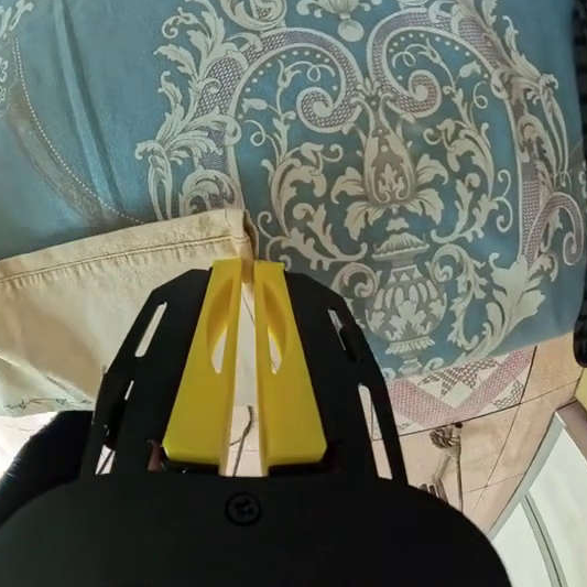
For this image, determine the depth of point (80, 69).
approx. 0.165 m
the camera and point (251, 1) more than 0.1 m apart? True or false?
true
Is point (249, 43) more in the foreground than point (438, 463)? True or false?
true
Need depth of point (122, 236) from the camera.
approx. 0.207 m
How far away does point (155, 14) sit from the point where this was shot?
approx. 0.152 m
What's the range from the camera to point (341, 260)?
approx. 0.226 m
